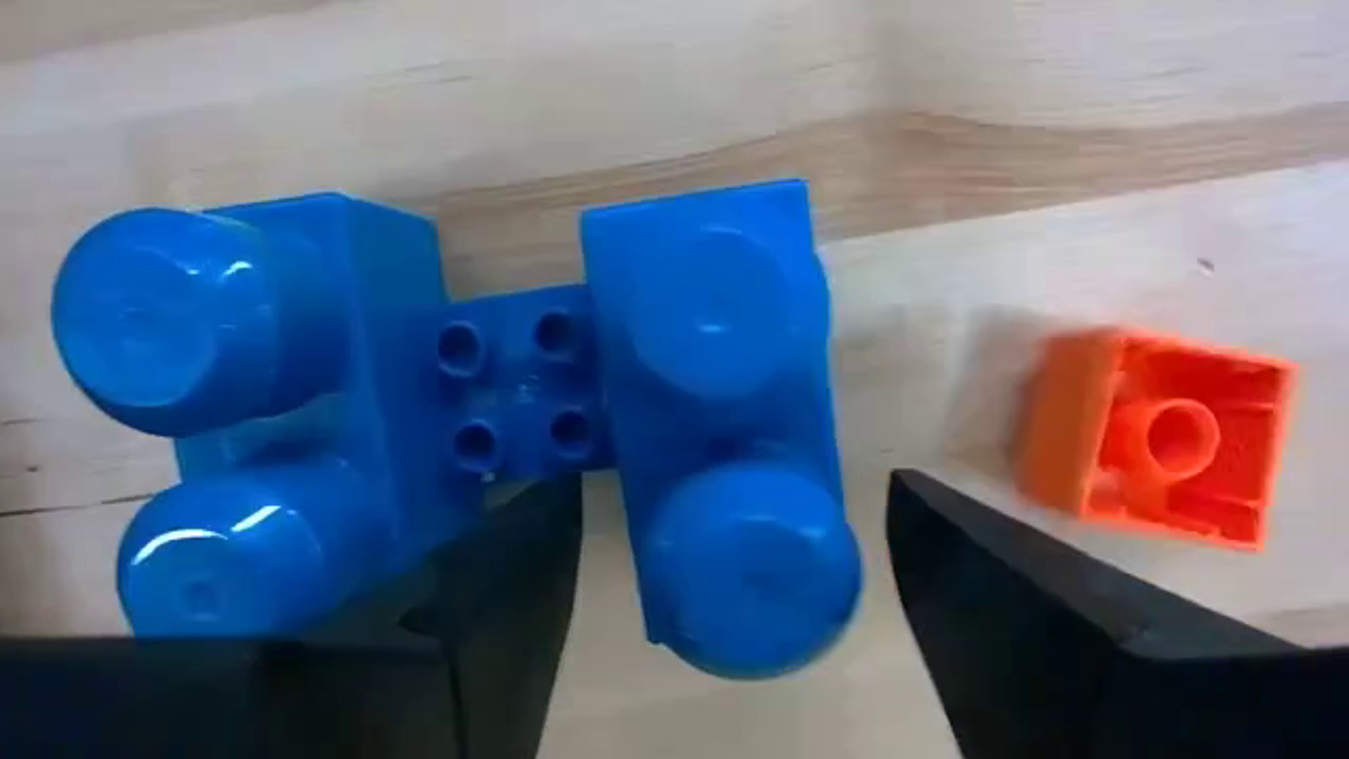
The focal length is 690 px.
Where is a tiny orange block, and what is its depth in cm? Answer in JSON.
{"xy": [1160, 410], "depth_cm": 11.5}
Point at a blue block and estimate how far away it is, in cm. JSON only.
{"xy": [705, 275], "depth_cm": 7.3}
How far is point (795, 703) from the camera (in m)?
0.142
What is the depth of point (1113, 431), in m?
0.118
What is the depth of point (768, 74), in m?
0.126
